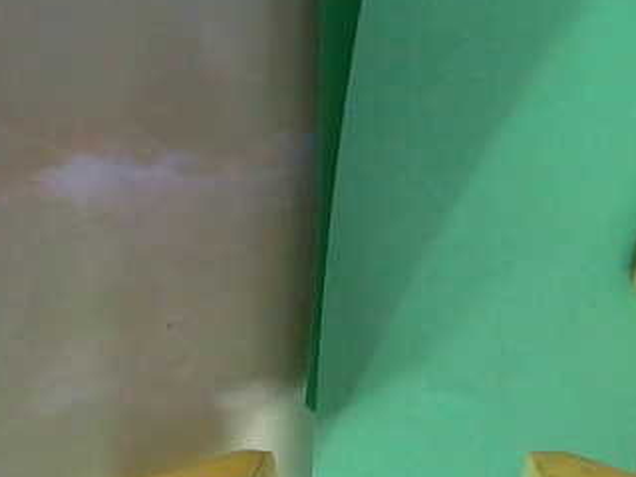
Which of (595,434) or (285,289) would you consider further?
(595,434)

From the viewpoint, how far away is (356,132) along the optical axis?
95 mm

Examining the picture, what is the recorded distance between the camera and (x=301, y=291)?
9.8cm

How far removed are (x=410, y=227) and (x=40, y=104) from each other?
52 millimetres

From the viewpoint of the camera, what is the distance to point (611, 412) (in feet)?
0.529

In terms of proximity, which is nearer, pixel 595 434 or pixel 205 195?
pixel 205 195

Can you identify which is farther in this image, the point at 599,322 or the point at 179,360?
the point at 599,322

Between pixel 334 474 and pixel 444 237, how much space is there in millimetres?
37

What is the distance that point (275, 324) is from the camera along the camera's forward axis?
0.098 meters

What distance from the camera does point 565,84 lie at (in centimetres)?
11.7

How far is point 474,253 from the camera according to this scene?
116mm

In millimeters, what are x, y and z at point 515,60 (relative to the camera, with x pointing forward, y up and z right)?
(109, 25, 28)

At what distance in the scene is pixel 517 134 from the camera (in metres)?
0.114

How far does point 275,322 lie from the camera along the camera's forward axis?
0.097 m

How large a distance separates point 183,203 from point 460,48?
43mm

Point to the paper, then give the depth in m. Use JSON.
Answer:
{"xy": [549, 118], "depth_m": 0.117}

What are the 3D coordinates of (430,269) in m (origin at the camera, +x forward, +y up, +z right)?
(0.111, -0.004, 0.016)

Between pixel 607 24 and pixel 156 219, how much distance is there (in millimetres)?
79
